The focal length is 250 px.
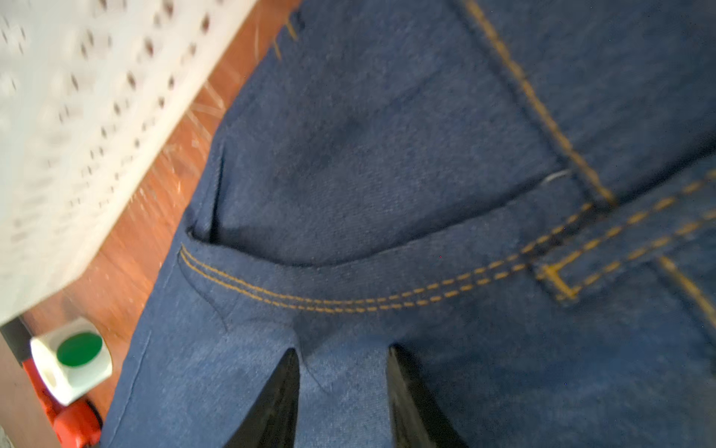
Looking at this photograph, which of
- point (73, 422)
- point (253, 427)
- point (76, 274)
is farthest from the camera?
point (73, 422)

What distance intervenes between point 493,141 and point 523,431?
8.6 cm

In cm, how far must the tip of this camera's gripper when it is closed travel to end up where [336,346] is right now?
0.7

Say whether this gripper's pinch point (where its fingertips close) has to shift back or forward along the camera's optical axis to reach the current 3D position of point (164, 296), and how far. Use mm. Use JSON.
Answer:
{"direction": "forward", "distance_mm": 53}

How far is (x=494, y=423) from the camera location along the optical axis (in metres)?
0.08

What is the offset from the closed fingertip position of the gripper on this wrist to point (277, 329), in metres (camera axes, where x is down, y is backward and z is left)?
(-0.005, -0.016, 0.029)

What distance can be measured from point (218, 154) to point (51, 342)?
213 millimetres

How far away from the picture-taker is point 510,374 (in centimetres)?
7.9

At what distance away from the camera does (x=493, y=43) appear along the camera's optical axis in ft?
0.21

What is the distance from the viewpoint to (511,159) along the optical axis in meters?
0.07

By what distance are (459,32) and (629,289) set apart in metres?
0.07

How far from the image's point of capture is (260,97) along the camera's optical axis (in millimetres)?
96

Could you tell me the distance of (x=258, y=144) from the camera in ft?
0.33

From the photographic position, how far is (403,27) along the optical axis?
7.1 centimetres

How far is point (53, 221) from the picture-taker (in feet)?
0.38

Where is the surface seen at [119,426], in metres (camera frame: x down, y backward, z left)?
(0.173, -0.223, 0.201)

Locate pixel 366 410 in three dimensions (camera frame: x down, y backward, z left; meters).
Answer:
(0.072, -0.101, -0.008)

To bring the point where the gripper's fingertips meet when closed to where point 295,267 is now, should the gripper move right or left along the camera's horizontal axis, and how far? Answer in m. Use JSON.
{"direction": "left", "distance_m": 0.019}

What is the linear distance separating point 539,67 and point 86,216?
196 millimetres

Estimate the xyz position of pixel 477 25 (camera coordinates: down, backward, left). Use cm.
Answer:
(-4.7, -6.5, -3.4)

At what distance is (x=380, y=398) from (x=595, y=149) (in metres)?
0.10

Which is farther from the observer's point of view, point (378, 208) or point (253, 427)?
point (378, 208)

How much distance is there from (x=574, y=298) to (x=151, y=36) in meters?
0.14

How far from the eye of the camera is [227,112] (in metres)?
0.10

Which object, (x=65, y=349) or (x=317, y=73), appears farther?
(x=65, y=349)

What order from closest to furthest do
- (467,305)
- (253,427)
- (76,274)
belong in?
(253,427) → (467,305) → (76,274)

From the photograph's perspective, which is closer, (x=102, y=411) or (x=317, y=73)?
(x=317, y=73)
